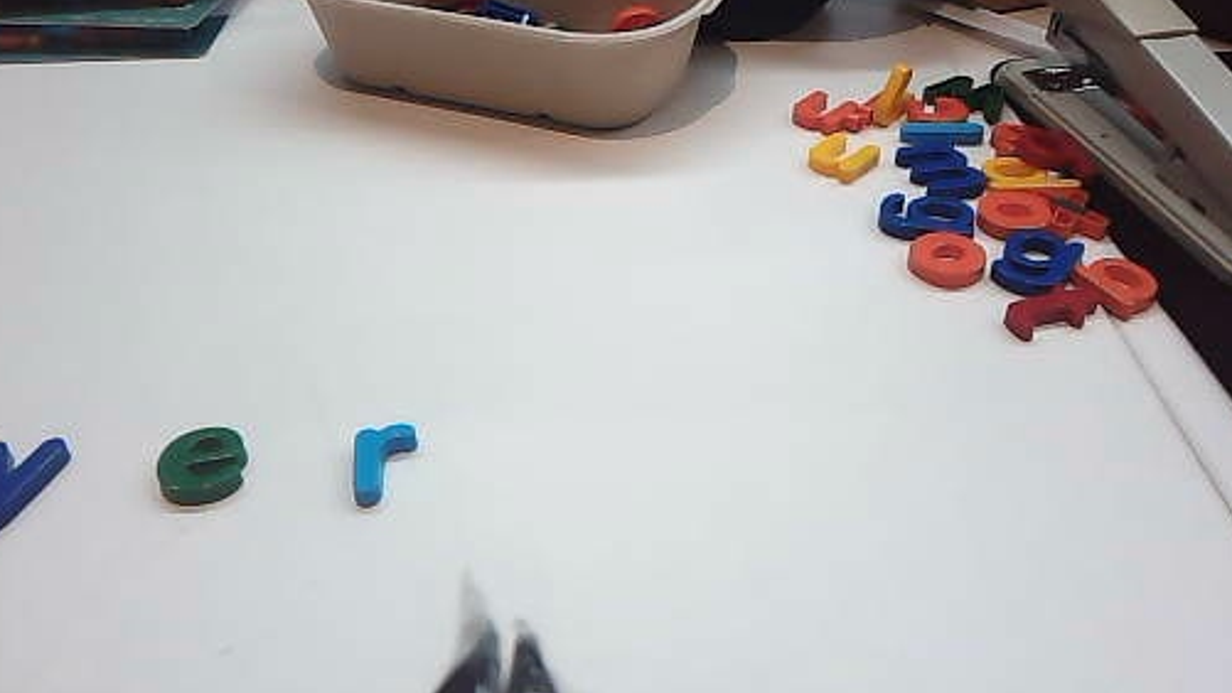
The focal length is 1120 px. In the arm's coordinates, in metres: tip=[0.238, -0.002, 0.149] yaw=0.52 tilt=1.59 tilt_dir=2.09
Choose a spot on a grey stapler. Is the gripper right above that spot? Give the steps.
Grey stapler: pixel (1184, 116)
Going straight down, the gripper lands: below the image
Offset right in the image ≈ 0.194 m
Offset up in the image ≈ 0.286 m
Image right, in the arm's axes = (cos(yaw), sin(yaw)) = (cos(0.52), sin(0.52)) = (0.868, 0.497)
Image up, in the arm's axes = (-sin(yaw), cos(yaw)) = (-0.497, 0.868)
Move = offset right × image right + offset up × image up = 0.194 × (0.868, 0.497) + 0.286 × (-0.497, 0.868) = (0.026, 0.345) m
Target = tip + move = (0.238, -0.002) + (0.026, 0.345) = (0.264, 0.343) m
Distance to move = √(0.026² + 0.345²) = 0.346 m
Lined up (within 0.02 m)? 0.346 ≥ 0.02, so no
